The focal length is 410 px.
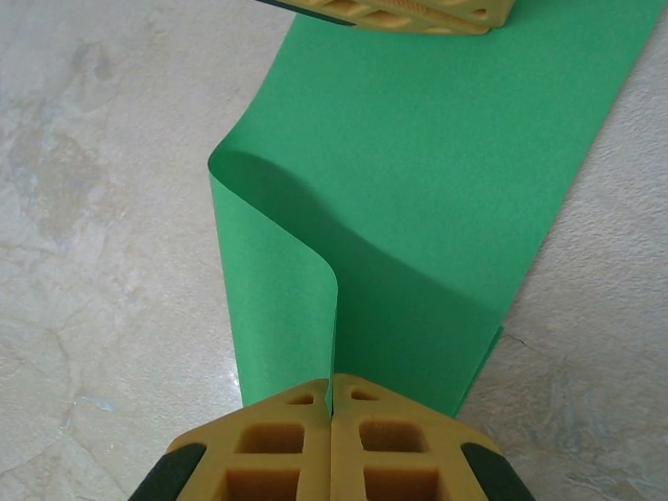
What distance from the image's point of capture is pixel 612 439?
8.6 centimetres

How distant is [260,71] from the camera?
13.9cm

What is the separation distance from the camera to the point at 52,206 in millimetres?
176

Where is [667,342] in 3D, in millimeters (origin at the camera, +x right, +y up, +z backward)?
(69, -20, -84)

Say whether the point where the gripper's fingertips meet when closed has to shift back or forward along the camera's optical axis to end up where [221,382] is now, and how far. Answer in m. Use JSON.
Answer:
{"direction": "forward", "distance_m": 0.034}

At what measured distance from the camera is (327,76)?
0.384 ft

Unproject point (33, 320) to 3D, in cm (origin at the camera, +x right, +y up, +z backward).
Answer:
(-12.5, -3.1, -17.1)

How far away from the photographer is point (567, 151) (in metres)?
0.092

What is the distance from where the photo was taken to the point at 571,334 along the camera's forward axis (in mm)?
91

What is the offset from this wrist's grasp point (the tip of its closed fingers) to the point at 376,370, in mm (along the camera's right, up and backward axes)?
(11, 3, -9)

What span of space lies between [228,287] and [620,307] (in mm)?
100

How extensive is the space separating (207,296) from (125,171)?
6.5 centimetres

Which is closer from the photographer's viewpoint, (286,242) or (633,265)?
(633,265)

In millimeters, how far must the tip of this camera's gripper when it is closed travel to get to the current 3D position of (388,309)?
24

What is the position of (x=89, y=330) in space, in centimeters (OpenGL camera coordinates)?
(-9.3, -3.1, -15.6)

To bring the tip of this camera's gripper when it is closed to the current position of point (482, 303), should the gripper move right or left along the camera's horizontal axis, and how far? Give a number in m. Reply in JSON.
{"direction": "right", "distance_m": 0.034}

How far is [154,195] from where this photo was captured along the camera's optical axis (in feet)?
0.496

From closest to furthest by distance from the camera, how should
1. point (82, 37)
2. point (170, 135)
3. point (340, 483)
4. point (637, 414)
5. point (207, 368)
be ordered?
point (340, 483) → point (637, 414) → point (207, 368) → point (170, 135) → point (82, 37)

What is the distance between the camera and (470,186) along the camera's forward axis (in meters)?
0.097

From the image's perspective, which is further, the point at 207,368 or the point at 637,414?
the point at 207,368

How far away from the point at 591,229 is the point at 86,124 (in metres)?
0.190

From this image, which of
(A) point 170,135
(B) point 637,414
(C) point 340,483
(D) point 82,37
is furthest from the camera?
(D) point 82,37

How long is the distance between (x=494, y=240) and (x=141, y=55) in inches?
6.11

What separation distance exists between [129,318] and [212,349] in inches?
1.55

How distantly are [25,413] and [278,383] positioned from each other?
125 mm

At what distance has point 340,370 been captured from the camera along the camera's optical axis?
0.107 meters
